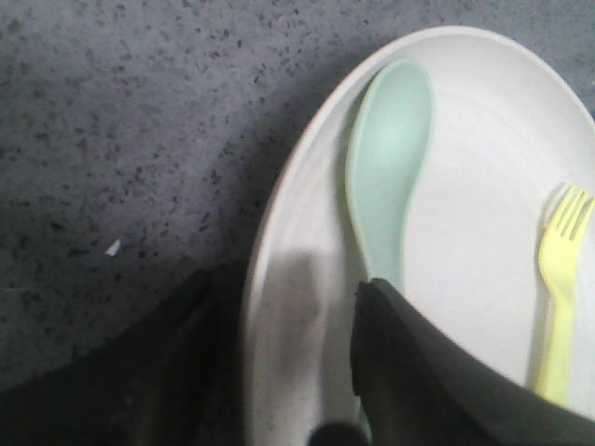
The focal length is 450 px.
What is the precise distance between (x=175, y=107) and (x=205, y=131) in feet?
0.037

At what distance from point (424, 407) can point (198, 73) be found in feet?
0.361

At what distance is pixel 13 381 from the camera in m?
0.104

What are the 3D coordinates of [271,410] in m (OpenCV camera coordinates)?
(-0.008, 0.059, 0.130)

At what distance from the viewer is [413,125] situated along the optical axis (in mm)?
156

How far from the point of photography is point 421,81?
0.519 ft

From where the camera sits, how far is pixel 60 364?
110 millimetres

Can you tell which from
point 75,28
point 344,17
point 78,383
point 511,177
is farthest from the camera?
point 511,177

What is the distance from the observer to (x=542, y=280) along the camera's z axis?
0.215 metres

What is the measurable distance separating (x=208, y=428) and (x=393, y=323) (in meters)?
0.065

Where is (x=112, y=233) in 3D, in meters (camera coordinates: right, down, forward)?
(-0.049, 0.008, 0.120)

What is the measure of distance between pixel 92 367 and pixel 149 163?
0.067 m

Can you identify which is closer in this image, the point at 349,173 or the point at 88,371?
the point at 88,371

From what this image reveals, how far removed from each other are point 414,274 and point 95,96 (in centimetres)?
12.1

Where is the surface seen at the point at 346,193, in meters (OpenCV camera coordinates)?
(0.015, -0.003, 0.147)

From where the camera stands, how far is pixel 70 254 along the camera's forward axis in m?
0.114

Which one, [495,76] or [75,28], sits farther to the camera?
[495,76]

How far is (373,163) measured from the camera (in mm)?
147

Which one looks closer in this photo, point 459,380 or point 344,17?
point 459,380

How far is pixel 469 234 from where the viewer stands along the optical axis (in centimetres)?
18.9

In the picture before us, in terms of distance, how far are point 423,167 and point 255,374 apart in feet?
0.325

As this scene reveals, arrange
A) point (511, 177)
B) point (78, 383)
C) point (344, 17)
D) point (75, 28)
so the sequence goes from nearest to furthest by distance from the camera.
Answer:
point (78, 383) → point (75, 28) → point (344, 17) → point (511, 177)

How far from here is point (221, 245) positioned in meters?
0.137
